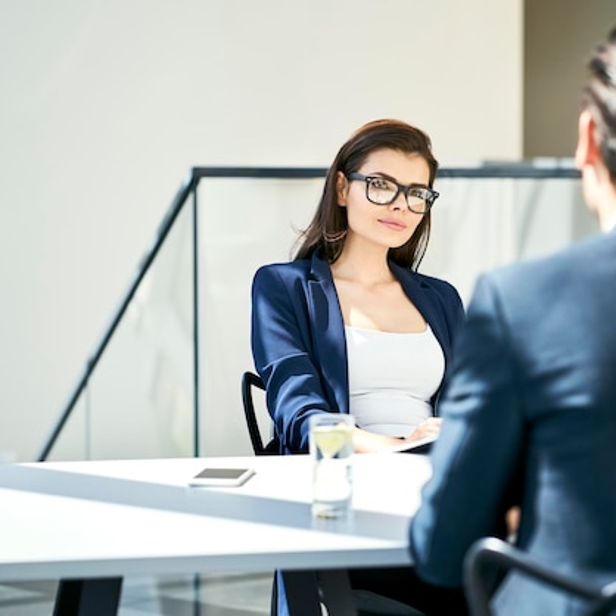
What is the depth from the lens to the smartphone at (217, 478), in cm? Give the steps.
Edges: (192, 477), (251, 478)
Actual size parallel to the image plane ≈ 8.5 cm
Size in pixels = √((251 - 192)² + (478 - 477)²) = 59 px
Focal length ≈ 2190 px
Depth = focal length × actual size / size in pixels = 2190 × 8.5 / 59 = 315.5 cm
